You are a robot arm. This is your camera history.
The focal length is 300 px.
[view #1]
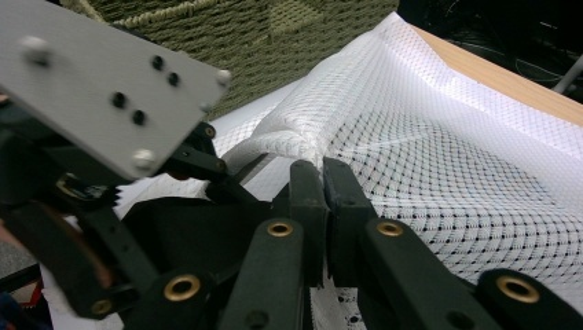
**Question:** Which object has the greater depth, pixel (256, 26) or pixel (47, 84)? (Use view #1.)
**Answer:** Pixel (256, 26)

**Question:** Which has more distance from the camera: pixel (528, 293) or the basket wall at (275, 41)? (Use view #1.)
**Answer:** The basket wall at (275, 41)

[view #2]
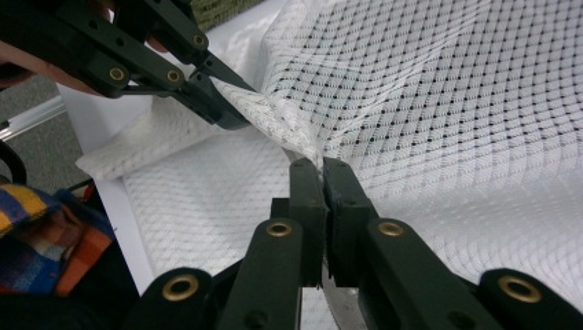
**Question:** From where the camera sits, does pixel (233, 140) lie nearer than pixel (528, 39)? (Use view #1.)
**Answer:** Yes

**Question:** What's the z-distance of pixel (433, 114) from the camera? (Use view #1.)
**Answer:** 13.3 inches

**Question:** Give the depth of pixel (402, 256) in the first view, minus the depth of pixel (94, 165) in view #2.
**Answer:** -6.2 inches

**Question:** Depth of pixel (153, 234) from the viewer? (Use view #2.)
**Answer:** 7.4 inches

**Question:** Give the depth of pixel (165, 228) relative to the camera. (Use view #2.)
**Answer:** 7.5 inches

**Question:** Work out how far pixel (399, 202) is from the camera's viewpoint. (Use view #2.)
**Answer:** 7.0 inches

